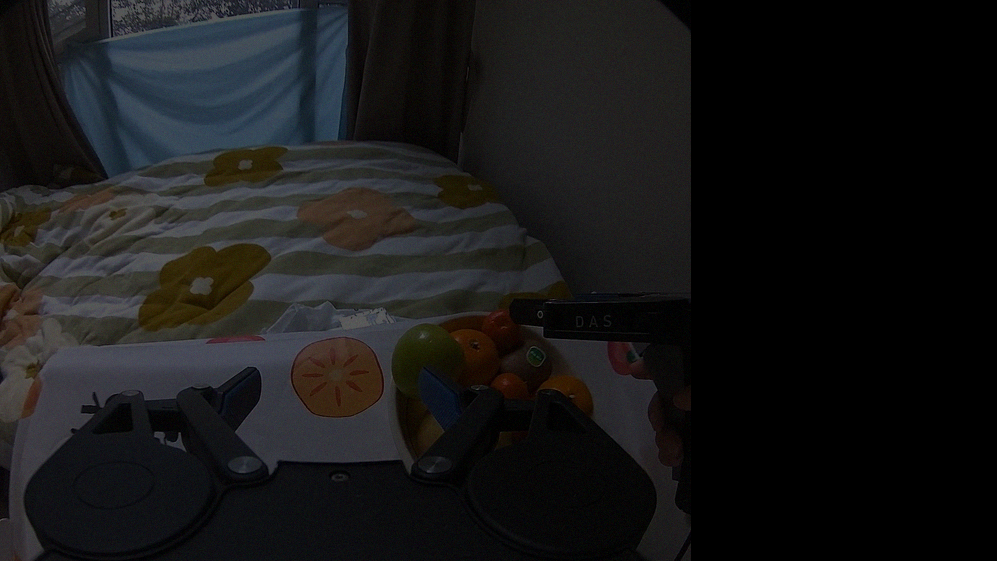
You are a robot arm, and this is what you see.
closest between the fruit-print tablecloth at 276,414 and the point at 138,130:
The fruit-print tablecloth at 276,414
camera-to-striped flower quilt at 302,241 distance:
70.8 cm
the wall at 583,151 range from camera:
65.0 cm
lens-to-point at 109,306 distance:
58.0 cm
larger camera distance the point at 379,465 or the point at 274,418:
The point at 274,418
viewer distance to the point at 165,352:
29.0 cm
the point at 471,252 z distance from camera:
70.6 cm
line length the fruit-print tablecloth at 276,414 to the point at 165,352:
13.6 cm
